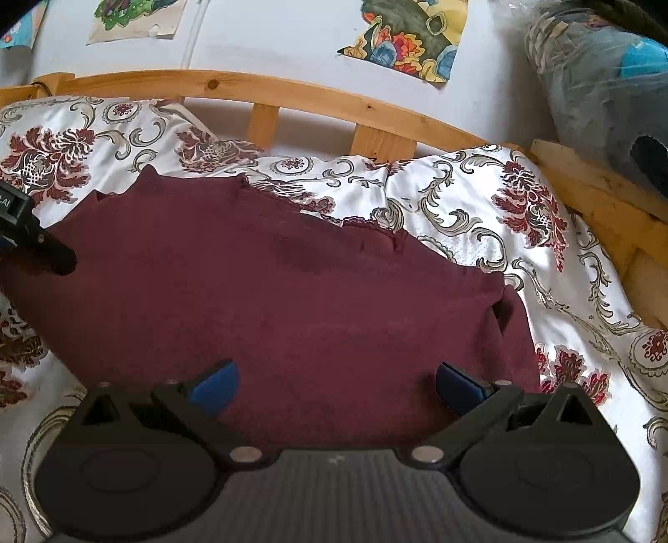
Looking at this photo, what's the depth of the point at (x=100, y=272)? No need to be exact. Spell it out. seventeen centimetres
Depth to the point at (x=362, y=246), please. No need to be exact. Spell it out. twenty-nine centimetres
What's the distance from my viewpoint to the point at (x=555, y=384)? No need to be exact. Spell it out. nineteen centimetres
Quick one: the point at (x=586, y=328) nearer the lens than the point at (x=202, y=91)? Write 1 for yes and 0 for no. 1
